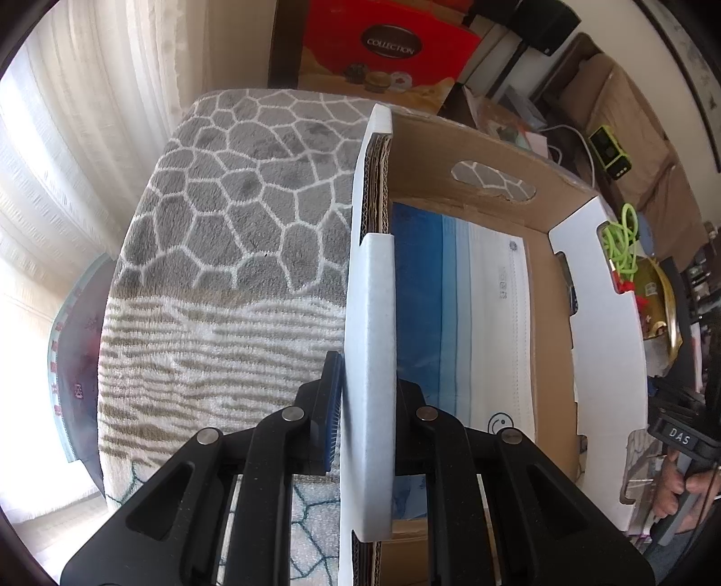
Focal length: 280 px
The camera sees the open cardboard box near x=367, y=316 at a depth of eight centimetres.
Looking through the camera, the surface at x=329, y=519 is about ten centimetres away.
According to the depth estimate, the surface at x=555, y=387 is fifteen centimetres from the camera.
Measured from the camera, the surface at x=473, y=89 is seventy-eight centimetres away.
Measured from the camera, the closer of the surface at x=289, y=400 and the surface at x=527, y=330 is the surface at x=289, y=400.
